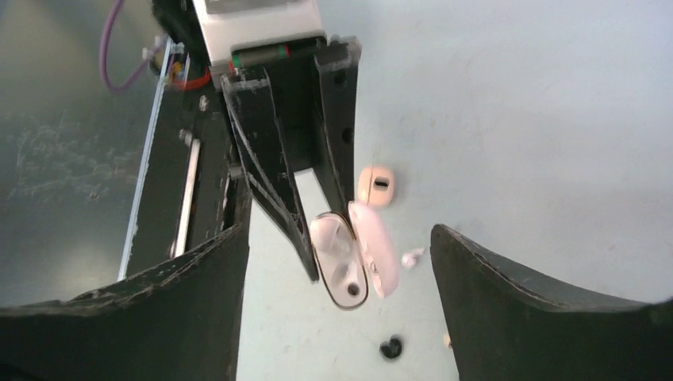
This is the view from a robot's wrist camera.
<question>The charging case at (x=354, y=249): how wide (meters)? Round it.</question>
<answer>0.04 meters</answer>
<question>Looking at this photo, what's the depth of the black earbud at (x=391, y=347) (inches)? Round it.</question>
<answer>15 inches</answer>
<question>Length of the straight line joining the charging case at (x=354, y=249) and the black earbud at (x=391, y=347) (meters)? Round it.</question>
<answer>0.26 meters</answer>
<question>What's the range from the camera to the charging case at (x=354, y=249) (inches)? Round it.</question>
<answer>7 inches</answer>
